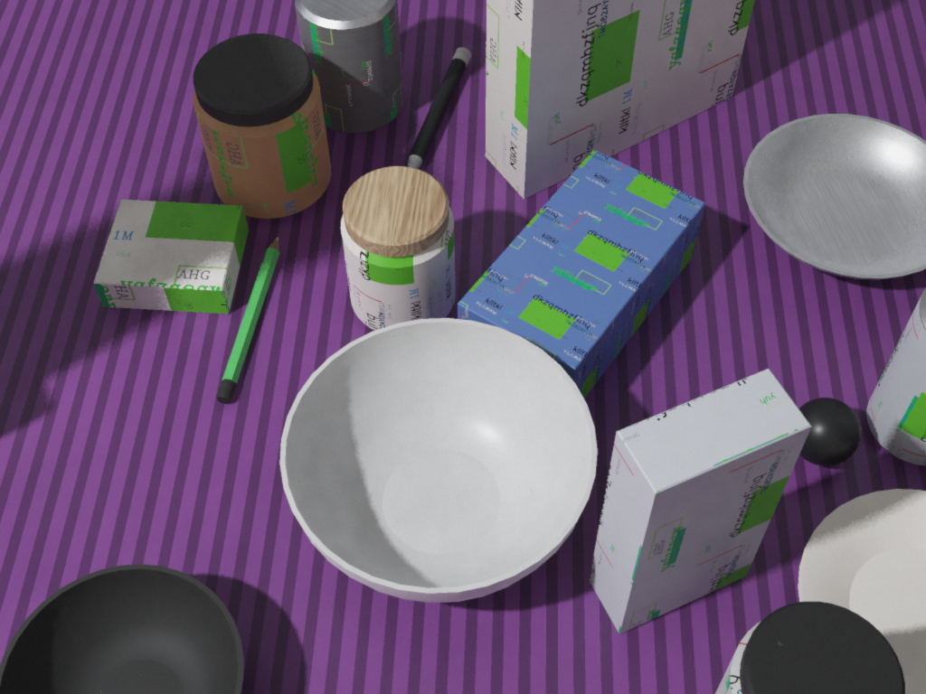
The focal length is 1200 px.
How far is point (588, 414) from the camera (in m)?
0.702
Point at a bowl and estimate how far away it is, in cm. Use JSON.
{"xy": [439, 459], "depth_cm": 76.2}
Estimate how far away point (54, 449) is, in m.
0.774
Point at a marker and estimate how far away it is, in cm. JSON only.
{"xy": [439, 108], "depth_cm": 93.2}
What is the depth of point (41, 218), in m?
0.888
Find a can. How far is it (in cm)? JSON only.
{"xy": [354, 60], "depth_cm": 87.0}
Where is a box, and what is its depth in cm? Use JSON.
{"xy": [173, 257], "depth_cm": 82.9}
